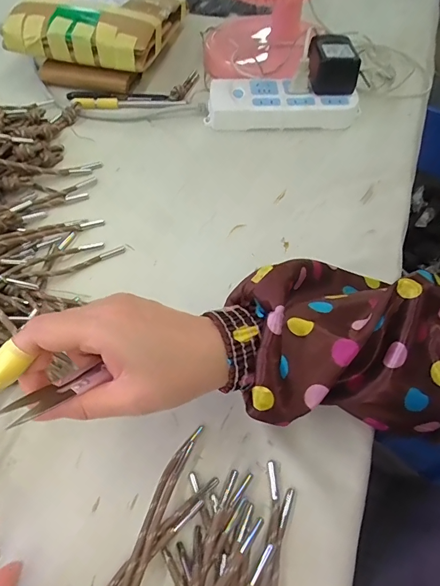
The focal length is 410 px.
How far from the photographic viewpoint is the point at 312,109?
49.9 centimetres

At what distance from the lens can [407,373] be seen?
25.9 centimetres

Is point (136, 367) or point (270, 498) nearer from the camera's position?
point (136, 367)

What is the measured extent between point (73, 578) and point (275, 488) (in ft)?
0.44

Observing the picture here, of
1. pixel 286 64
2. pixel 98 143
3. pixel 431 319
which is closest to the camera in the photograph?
pixel 431 319

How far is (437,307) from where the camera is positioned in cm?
28.2

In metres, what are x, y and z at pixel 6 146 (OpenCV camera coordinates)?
(-0.221, -0.151, 0.418)

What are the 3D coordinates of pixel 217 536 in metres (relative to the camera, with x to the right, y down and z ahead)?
(-0.002, 0.150, 0.250)

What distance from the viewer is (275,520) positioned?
25.8 cm

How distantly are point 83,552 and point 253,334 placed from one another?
0.17 metres

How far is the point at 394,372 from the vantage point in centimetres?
25.8

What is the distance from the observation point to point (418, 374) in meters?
0.26

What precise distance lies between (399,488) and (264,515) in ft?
0.39

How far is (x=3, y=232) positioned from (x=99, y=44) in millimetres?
284

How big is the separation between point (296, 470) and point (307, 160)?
1.221ft

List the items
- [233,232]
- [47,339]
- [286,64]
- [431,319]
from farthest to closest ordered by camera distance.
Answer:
[286,64], [233,232], [431,319], [47,339]

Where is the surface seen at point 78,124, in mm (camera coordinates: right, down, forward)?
(-177, -211, 508)

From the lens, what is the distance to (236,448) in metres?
0.29

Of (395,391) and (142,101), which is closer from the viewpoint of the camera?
(395,391)

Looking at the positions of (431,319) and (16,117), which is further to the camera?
(16,117)

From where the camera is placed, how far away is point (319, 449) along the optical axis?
28.7 centimetres

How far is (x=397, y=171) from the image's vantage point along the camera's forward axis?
0.49 m

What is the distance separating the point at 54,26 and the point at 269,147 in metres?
0.30
